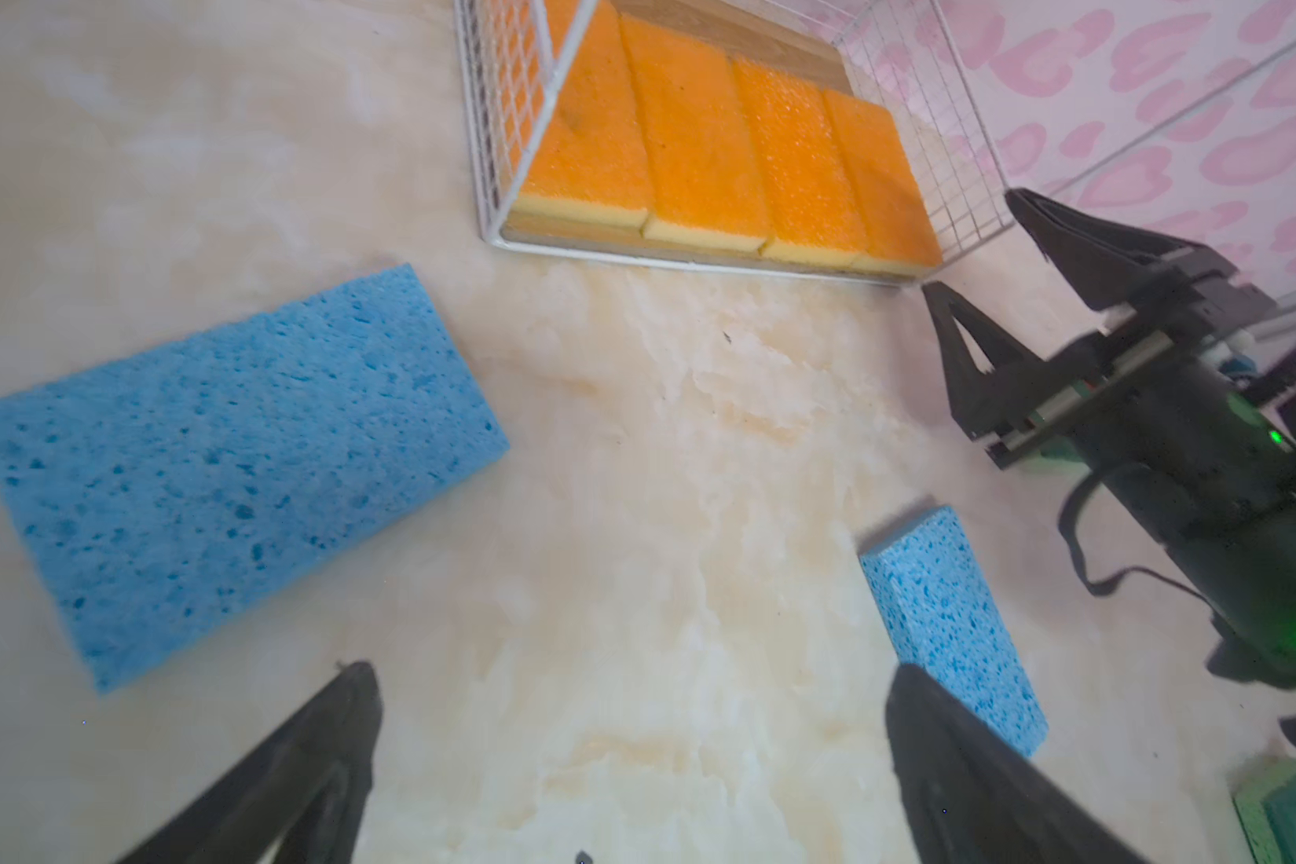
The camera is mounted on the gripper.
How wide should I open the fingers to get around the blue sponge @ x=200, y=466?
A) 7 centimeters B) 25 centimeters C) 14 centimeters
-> A
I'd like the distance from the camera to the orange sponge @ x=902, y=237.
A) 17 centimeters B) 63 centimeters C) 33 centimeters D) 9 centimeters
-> C
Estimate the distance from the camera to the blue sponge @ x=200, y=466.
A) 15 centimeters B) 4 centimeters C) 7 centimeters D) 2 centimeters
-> A
